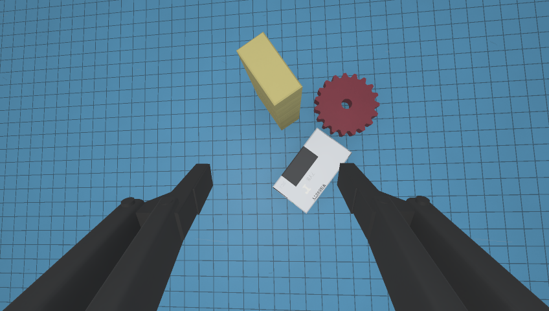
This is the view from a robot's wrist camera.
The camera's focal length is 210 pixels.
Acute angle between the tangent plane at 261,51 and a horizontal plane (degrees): 0 deg
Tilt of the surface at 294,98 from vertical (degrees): 0 deg
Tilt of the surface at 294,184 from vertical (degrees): 90 deg
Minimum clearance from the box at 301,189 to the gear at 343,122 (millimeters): 4 millimeters
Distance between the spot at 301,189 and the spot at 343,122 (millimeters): 62 millimeters
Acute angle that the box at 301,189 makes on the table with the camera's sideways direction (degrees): 53 deg
